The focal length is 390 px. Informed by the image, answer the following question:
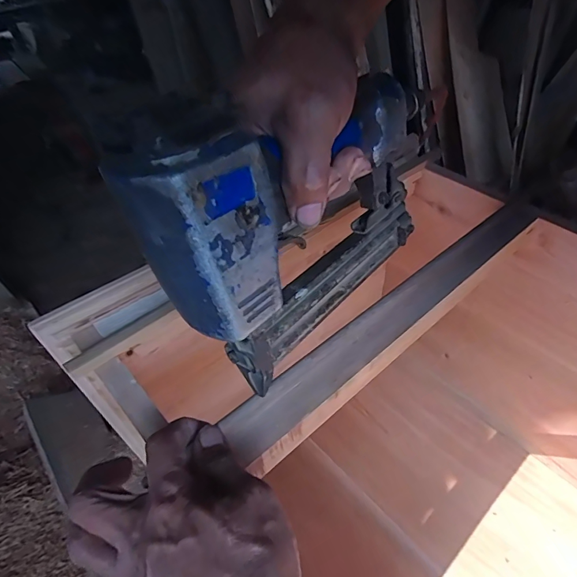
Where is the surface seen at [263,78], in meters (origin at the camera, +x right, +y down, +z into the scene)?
(-0.011, -0.100, 0.198)

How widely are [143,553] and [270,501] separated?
2.50 inches

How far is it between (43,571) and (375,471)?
639mm

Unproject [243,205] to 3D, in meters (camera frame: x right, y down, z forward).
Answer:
(-0.019, -0.035, 0.175)

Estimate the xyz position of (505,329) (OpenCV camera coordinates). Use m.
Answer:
(0.305, 0.058, 0.521)

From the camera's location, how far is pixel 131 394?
29.0cm

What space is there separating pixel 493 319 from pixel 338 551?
0.391m

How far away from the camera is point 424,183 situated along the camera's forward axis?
50.8 centimetres

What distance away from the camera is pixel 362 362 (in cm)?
29.5

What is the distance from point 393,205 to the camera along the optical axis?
1.090 ft

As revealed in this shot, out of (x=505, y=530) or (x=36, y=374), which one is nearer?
(x=505, y=530)

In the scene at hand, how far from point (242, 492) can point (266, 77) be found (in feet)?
0.668

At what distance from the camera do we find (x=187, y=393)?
0.475 metres

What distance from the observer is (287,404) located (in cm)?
27.3

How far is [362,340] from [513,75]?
2.342m

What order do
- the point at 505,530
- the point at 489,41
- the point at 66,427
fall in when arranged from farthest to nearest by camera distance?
1. the point at 489,41
2. the point at 66,427
3. the point at 505,530

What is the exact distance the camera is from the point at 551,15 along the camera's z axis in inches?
77.02

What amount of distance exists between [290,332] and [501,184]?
2.244m

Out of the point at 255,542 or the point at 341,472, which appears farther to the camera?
the point at 341,472

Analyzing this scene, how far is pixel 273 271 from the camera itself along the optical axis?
0.202 meters

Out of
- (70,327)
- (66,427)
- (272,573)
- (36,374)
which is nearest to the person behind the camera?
(272,573)

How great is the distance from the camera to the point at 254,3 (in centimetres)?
135.9

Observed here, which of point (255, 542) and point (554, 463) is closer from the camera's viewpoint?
point (255, 542)
